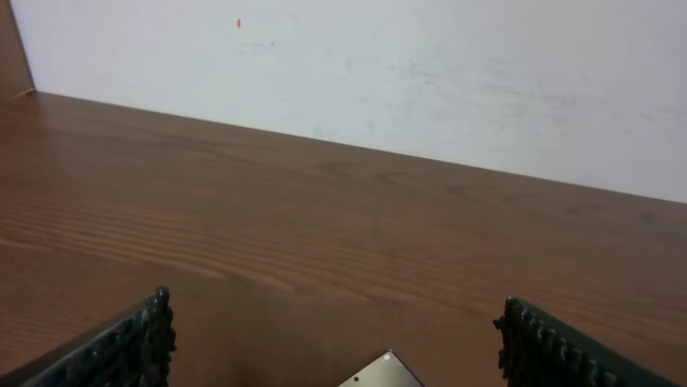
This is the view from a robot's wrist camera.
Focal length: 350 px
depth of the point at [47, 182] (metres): 0.394
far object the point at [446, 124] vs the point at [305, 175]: point at [446, 124]
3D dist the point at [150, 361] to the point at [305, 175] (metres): 0.427
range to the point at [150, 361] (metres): 0.086
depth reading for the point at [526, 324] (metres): 0.088
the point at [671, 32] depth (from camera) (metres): 0.530
